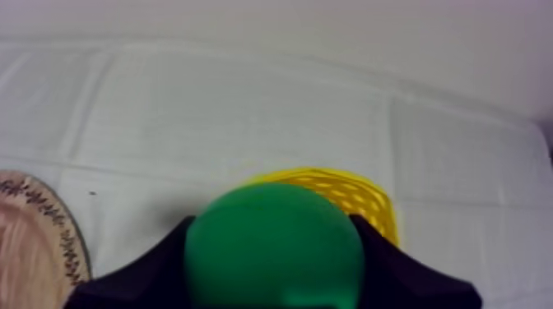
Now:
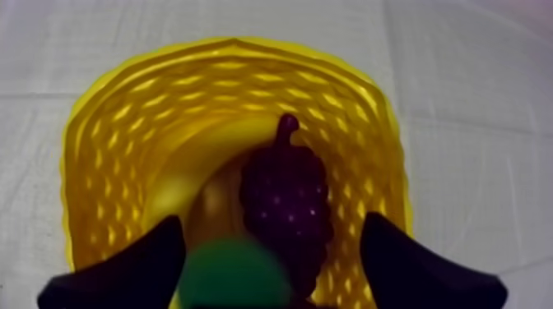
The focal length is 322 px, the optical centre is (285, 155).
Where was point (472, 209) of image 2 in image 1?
[445, 262]
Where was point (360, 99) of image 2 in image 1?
[375, 199]
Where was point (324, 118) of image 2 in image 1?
[351, 207]
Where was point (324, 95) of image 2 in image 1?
[354, 195]
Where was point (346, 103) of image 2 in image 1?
[366, 200]
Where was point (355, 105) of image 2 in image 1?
[372, 202]
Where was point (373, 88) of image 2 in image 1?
[383, 194]
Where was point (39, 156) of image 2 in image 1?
[150, 218]
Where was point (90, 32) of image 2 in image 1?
[186, 130]
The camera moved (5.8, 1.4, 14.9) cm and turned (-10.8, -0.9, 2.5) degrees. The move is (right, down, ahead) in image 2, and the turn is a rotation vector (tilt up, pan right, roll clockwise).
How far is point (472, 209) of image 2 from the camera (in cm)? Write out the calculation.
In image 1: (445, 262)
Lens distortion: too large to triangulate
Estimated depth ≈ 29.2 cm
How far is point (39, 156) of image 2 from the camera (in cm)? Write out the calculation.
In image 1: (150, 218)
Lens distortion: too large to triangulate
Estimated depth ≈ 21.8 cm
